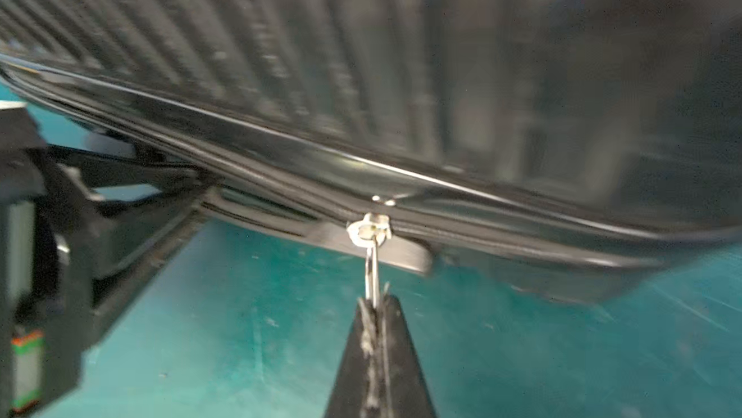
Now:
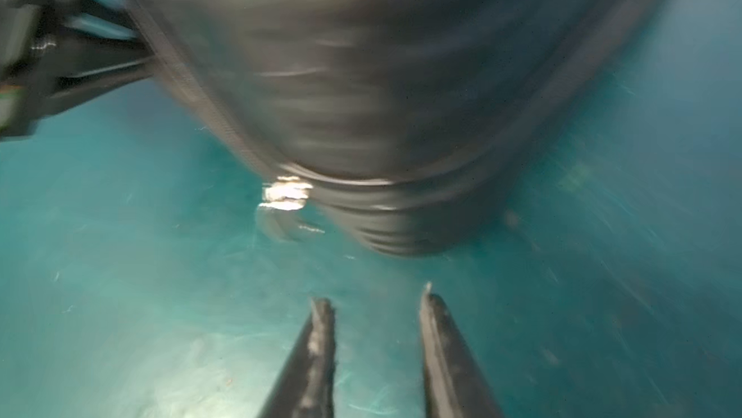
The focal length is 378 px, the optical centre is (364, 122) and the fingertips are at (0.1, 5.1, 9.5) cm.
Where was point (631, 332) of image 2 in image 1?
[703, 355]
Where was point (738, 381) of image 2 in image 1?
out of view
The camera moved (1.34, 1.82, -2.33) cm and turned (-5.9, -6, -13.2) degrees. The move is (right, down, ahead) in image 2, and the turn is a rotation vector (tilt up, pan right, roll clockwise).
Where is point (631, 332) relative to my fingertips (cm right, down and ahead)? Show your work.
Same point in image 1: (703, 355)
Lens distortion: small
With the camera's turn undone = (703, 355) rotated by (5.9, 6, 13.2) degrees = (691, 399)
Disparity in y = 399 - 332 = 67 px
Pixels from centre = 399 - 122 = 277 px
Depth = (focal length × move down - pixels from centre × move ahead) / disparity = (378 × 1.82 - 277 × (-2.33)) / 67 = (687.96 - (-645.41)) / 67 = 1333.37 / 67 = 19.9 cm
Right of the camera ≈ 14.1 cm
Down from the camera ≈ 10.3 cm
Offset = (right, down, depth) - fingertips = (14.1, 10.3, 19.9) - (0.1, 5.1, 9.5) = (14.0, 5.2, 10.4) cm
Between the fingers? no
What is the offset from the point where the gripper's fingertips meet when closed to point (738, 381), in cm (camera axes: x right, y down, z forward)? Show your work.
Same point in image 1: out of view, so can't triangulate
Depth ≈ 17.6 cm
Right of the camera ≈ 17.4 cm
Down from the camera ≈ 11.3 cm
Offset = (right, down, depth) - fingertips = (17.4, 11.3, 17.6) - (0.1, 5.1, 9.5) = (17.3, 6.2, 8.1) cm
Between the fingers? no
